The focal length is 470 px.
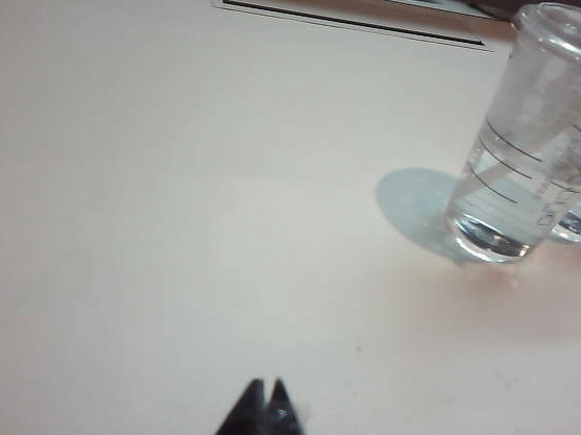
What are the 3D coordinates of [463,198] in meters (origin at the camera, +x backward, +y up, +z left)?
(-0.295, 0.012, -0.110)

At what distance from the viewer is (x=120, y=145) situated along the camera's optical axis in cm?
33.4

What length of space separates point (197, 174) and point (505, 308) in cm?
21.7

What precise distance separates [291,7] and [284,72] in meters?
0.199

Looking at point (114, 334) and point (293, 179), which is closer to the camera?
point (114, 334)

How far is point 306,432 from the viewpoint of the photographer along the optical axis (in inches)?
8.25

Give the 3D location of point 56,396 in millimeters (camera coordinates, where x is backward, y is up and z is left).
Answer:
(-202, -74, 96)

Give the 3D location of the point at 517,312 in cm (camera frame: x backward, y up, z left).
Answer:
(-28.7, -5.8, -14.0)

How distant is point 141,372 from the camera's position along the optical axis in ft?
0.708

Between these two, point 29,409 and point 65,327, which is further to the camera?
point 65,327

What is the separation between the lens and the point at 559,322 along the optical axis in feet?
0.939

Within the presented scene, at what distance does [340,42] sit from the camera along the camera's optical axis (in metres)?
0.566

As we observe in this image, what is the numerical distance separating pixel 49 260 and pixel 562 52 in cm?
26.8

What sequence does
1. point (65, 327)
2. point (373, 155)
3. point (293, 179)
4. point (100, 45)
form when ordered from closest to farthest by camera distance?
point (65, 327)
point (293, 179)
point (373, 155)
point (100, 45)

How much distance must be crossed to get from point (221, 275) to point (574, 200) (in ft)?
0.665

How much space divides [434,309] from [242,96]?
0.824 feet

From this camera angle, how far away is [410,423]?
0.724 ft

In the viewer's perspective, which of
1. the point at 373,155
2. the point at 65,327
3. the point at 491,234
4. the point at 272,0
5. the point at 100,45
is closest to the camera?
the point at 65,327

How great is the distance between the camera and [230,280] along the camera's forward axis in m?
0.264

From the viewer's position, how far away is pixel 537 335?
0.904 ft

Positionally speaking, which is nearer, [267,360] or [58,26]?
[267,360]

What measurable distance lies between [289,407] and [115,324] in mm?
91

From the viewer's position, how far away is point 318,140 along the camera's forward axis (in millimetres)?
391
